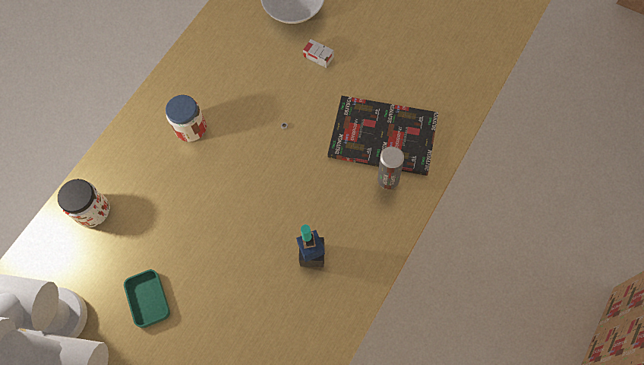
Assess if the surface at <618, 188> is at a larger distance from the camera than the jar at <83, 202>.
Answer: yep
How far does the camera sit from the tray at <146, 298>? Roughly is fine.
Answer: 1.4 m, roughly.
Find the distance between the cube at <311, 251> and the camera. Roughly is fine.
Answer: I'd estimate 1.3 m.
